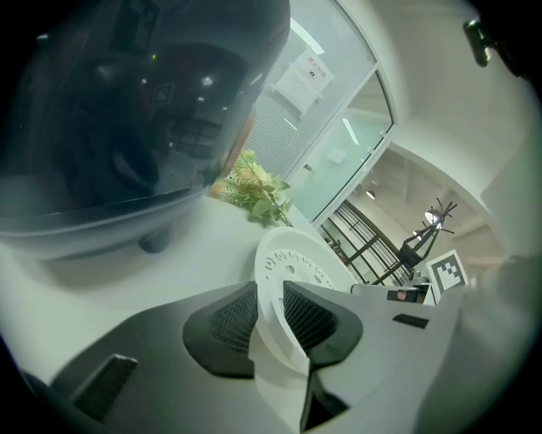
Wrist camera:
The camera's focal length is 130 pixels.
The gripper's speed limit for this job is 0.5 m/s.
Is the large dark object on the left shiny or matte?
Its surface is shiny and shows reflections.
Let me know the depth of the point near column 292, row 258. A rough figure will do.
Roughly 18 cm.
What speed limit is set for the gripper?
0.5 m/s
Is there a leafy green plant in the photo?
Yes, there is.
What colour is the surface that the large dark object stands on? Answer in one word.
White
